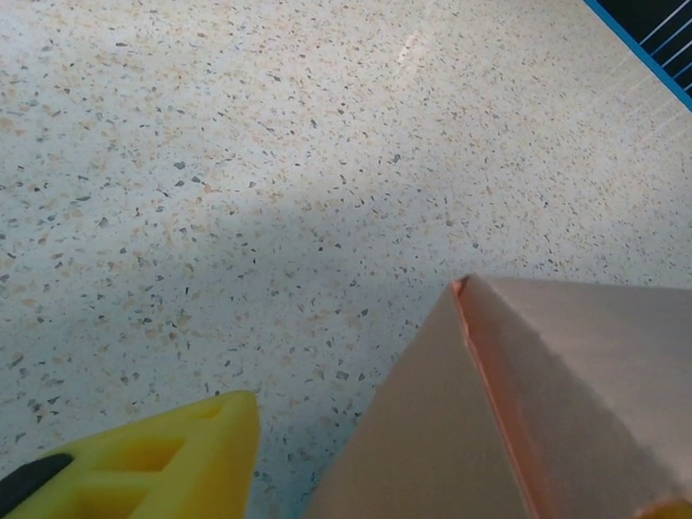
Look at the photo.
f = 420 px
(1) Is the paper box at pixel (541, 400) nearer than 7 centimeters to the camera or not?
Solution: Yes.
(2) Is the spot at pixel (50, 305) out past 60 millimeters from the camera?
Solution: Yes.
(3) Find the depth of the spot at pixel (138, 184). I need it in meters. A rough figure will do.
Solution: 0.16
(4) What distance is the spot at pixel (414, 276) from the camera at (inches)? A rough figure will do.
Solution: 8
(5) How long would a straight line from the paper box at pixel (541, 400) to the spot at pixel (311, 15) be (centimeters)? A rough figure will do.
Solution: 26
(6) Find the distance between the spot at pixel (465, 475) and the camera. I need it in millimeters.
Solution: 65
